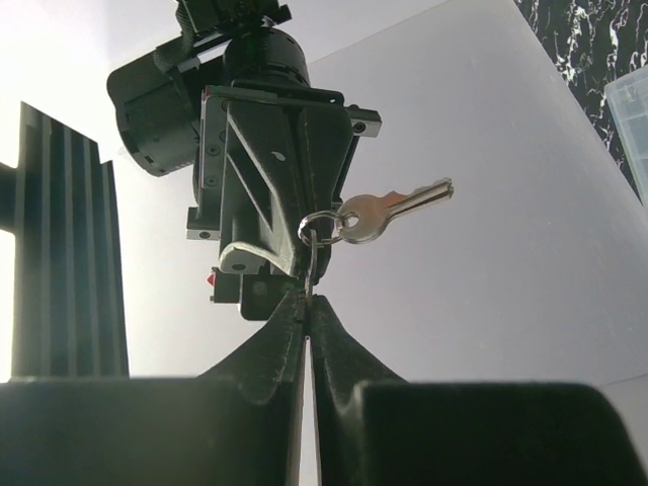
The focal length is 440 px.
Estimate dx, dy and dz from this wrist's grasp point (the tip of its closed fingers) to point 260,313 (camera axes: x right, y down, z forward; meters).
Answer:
(-0.034, 0.025, 0.127)

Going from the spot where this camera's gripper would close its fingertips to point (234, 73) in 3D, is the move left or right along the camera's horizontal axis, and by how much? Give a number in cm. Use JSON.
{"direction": "left", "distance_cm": 4.4}

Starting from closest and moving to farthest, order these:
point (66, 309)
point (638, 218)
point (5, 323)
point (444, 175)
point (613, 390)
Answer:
point (613, 390) → point (638, 218) → point (444, 175) → point (5, 323) → point (66, 309)

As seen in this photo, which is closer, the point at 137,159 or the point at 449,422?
the point at 449,422

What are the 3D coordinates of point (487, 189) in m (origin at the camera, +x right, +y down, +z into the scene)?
(0.286, -0.093, 0.773)

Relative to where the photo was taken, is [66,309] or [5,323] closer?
[5,323]

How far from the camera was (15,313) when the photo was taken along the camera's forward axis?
1898 millimetres

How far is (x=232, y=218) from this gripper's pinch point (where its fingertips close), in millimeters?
78

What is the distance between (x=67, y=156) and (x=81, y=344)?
108.1 centimetres

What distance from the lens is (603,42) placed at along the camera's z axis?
0.602 metres

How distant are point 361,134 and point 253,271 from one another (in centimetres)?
9.7

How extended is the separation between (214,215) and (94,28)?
700 millimetres

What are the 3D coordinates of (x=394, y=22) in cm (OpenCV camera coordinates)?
(15.1, -47.3, 94.3)

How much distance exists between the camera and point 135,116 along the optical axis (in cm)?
26.2

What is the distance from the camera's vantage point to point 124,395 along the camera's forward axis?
33mm

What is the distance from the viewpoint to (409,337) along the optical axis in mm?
735

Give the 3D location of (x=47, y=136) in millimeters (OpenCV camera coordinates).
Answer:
(-1530, -590, 2369)

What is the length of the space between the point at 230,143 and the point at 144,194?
2.978ft

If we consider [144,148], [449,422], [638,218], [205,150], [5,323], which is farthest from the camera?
[5,323]

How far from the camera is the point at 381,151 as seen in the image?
2.827 feet

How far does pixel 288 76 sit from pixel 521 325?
602mm

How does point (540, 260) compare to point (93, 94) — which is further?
point (93, 94)

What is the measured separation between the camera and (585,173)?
2.396 ft

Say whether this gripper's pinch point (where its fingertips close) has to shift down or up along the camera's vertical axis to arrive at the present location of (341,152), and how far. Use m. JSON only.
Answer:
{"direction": "up", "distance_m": 0.053}

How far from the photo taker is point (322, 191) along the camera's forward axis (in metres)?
0.147

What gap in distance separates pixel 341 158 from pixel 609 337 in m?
0.659

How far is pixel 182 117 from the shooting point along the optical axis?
260 mm
